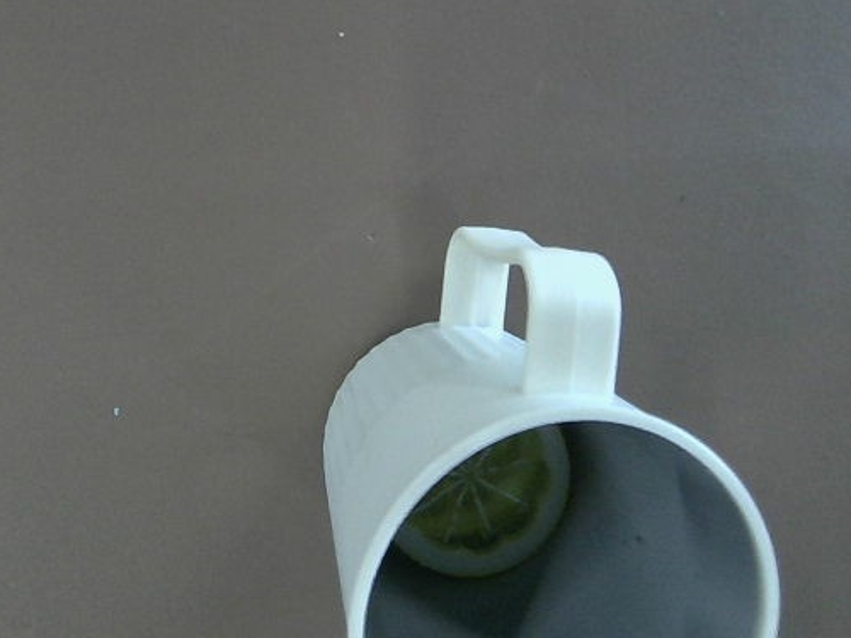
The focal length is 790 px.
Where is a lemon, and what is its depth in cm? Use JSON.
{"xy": [487, 499], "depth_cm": 22.4}
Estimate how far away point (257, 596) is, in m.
0.238
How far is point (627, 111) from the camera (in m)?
0.237
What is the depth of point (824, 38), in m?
0.240
